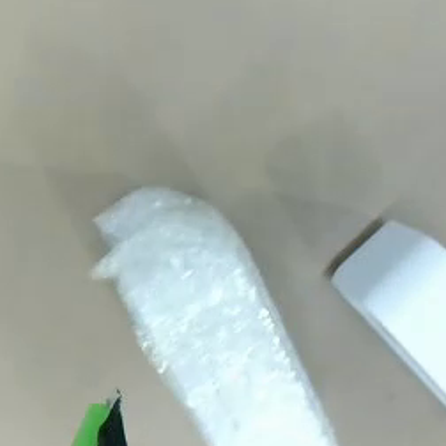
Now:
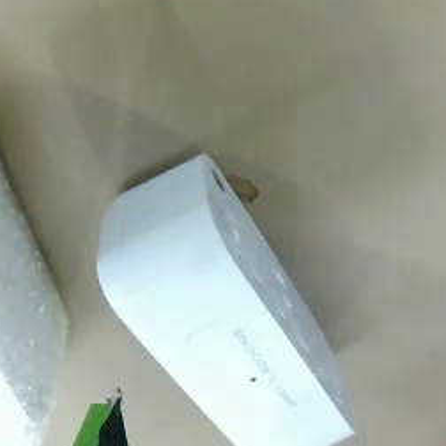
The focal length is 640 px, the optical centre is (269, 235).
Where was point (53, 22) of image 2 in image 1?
[264, 149]
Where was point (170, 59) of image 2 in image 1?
[349, 159]
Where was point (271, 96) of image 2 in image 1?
[419, 169]
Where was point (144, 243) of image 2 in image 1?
[396, 275]
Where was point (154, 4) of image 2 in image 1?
[332, 122]
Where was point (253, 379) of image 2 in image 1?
out of view
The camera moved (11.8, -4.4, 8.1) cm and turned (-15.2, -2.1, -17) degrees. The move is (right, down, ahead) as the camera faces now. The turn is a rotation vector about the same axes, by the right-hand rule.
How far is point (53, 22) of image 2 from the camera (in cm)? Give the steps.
Match in image 1: (264, 149)
Lens distortion: too large to triangulate
Estimated depth ≈ 22.9 cm
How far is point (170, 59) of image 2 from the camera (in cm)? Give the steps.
Match in image 1: (349, 159)
Lens distortion: too large to triangulate
Estimated depth ≈ 24.3 cm
